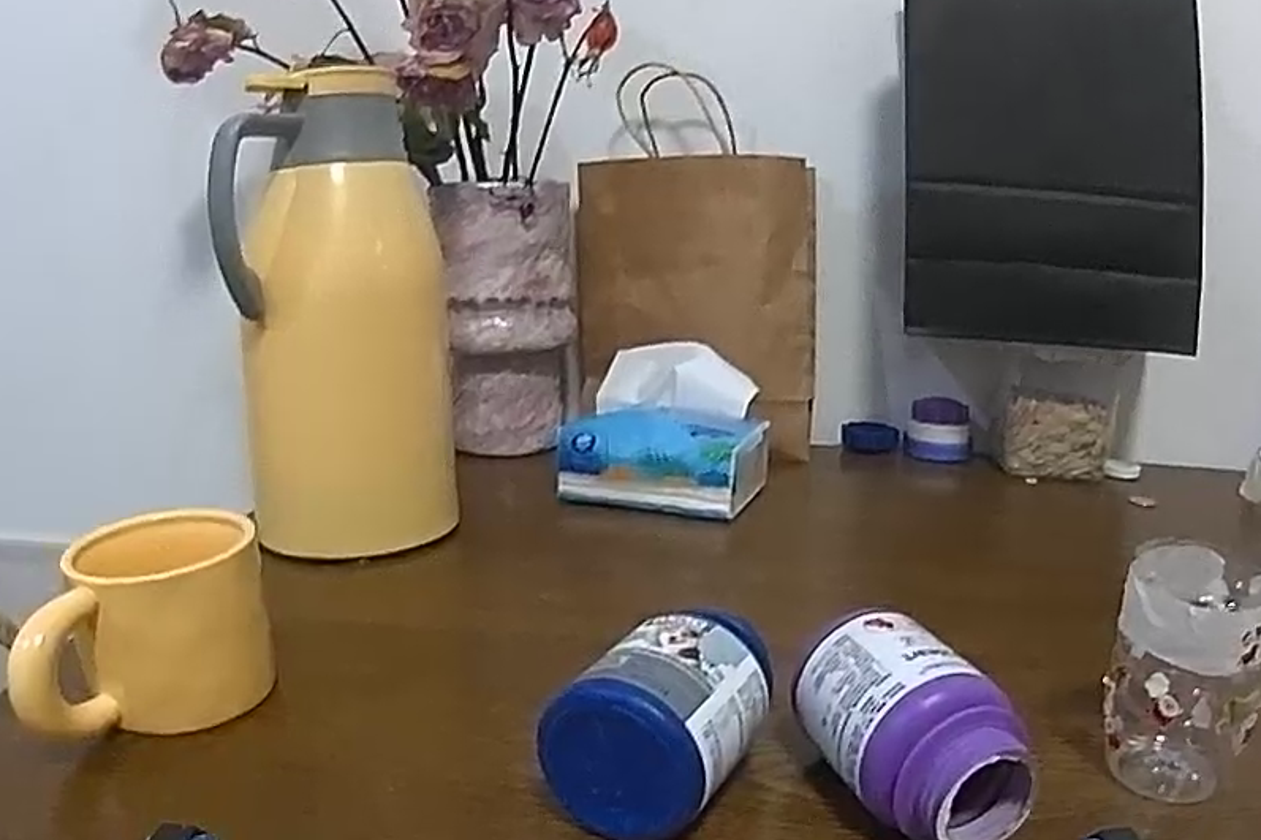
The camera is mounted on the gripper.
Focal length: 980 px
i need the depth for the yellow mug 375 mm
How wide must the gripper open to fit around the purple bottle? 59 mm
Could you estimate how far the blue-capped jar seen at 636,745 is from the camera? 319 mm
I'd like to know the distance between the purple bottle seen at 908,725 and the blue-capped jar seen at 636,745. 91 mm
